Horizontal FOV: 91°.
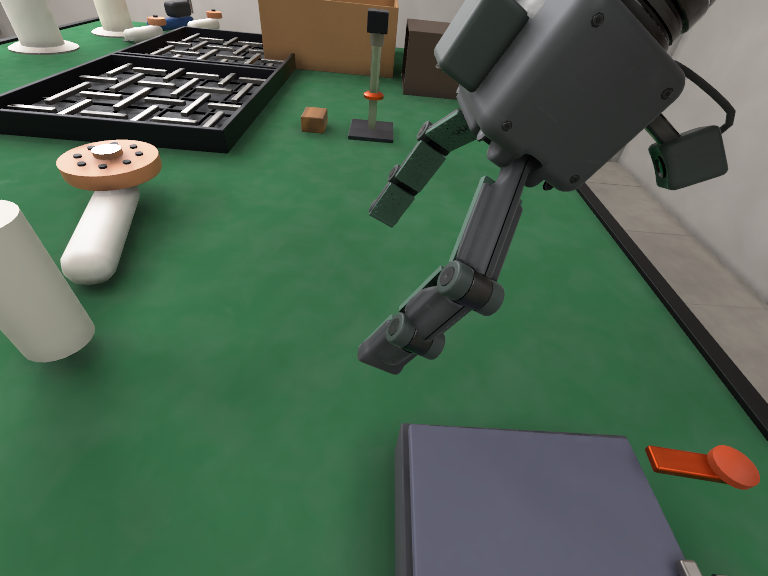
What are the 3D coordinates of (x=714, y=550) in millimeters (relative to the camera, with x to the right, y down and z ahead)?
(252, 200, 286)

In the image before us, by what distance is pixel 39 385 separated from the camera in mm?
340

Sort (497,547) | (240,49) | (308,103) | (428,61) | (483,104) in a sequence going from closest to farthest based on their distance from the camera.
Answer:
1. (483,104)
2. (497,547)
3. (308,103)
4. (428,61)
5. (240,49)

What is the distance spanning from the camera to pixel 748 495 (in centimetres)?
31.9

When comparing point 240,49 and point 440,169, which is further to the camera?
point 240,49

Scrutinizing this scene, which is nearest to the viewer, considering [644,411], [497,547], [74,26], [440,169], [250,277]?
[497,547]

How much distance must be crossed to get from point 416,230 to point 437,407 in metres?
0.30

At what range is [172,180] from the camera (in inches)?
24.91

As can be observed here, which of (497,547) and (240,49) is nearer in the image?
(497,547)

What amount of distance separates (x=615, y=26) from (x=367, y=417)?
0.31 metres

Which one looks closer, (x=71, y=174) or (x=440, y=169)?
(x=71, y=174)

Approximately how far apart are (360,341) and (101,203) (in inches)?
15.17

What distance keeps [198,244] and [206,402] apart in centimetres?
25.2

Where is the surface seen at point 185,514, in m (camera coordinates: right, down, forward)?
(-0.145, 0.166, 0.275)

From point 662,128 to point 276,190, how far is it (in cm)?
56.3

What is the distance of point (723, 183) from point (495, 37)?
2597mm

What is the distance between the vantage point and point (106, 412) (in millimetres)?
327

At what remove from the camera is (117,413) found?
32.7 centimetres

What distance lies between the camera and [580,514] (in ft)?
0.80

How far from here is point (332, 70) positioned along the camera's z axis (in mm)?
1238

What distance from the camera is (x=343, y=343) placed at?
0.41 metres

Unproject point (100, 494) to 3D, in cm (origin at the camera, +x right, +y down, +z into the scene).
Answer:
(-21.1, 15.4, 28.0)

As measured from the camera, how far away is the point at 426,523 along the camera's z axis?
231mm
